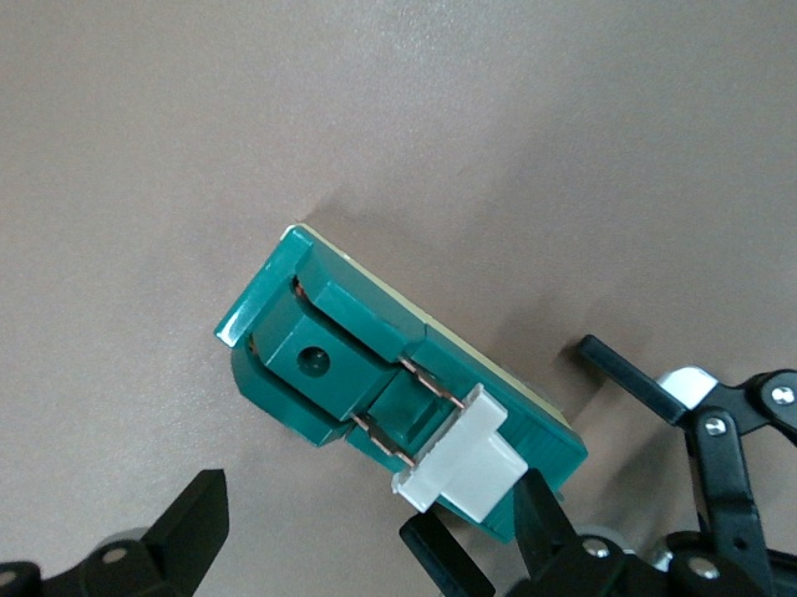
The switch at (375,374) is located 54 mm from the end effector's fingertips.
